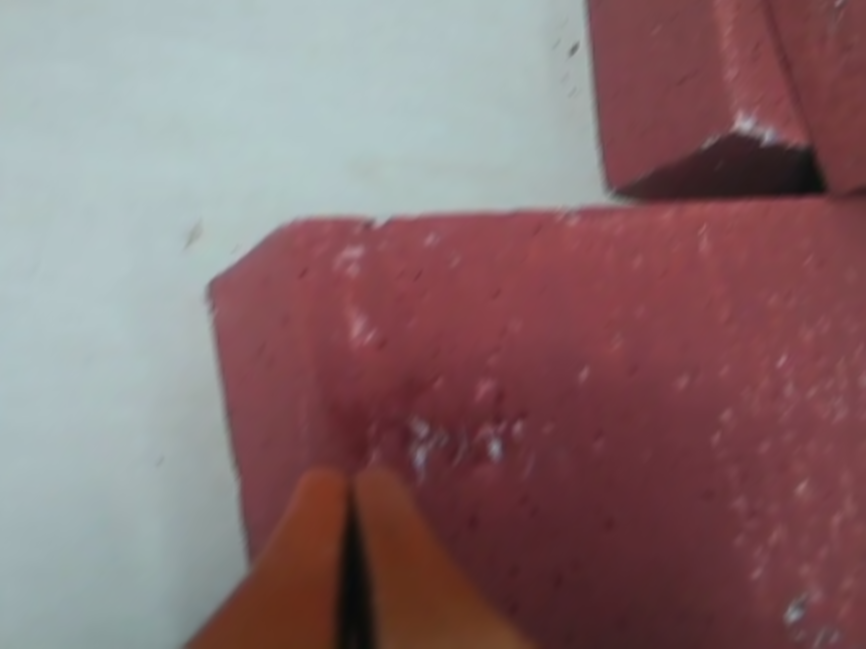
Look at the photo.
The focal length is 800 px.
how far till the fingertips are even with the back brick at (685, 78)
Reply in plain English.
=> Around 0.14 metres forward.
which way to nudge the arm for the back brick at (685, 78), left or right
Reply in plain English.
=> Hmm, right.
